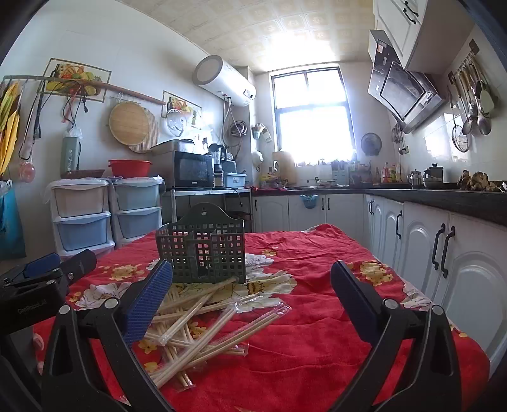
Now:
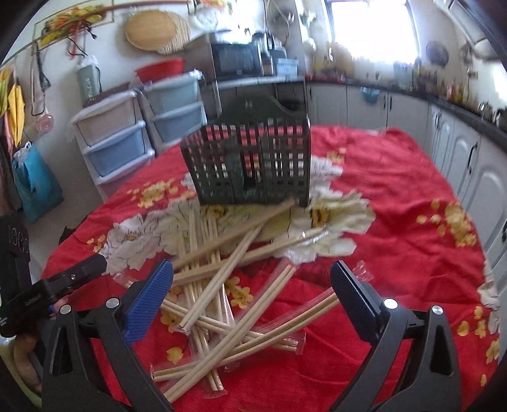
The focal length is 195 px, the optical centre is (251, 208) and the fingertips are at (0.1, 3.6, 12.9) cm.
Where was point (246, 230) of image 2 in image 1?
[201, 295]
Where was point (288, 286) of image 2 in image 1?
[233, 324]
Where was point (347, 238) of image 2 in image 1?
[275, 297]
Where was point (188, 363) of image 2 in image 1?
[163, 368]
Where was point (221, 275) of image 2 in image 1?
[184, 317]
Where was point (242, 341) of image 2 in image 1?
[202, 350]
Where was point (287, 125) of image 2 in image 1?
[230, 226]
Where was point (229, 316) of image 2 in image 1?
[191, 339]
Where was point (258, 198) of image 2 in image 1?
[209, 279]
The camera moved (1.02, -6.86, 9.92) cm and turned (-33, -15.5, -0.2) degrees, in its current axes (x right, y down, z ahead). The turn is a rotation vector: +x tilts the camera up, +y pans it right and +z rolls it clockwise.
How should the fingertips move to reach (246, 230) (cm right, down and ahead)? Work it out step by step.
In image 1: (201, 295)
Lens distortion: too large to triangulate
Estimated depth ≈ 23.1 cm
Right of the camera = (x - centre x) · depth / focal length = (246 - 251) · 23.1 / 195 = -0.6 cm
Down from the camera = (y - centre y) · depth / focal length = (230 - 208) · 23.1 / 195 = 2.6 cm
From the fingertips = (right, down, depth) - fingertips = (-0.6, 2.6, 23.1) - (0.1, 3.6, 12.9) = (-0.7, -1.0, 10.2) cm
Would closing now pinch that exact spot? no
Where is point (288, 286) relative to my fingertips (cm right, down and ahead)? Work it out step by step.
In image 1: (233, 324)
Lens distortion: too large to triangulate
Estimated depth ≈ 17.7 cm
Right of the camera ≈ 3.6 cm
Down from the camera ≈ 7.6 cm
From the fingertips = (right, down, depth) - fingertips = (3.6, 7.6, 17.7) - (0.1, 3.6, 12.9) = (3.5, 4.0, 4.8) cm
Would closing now pinch that exact spot? no
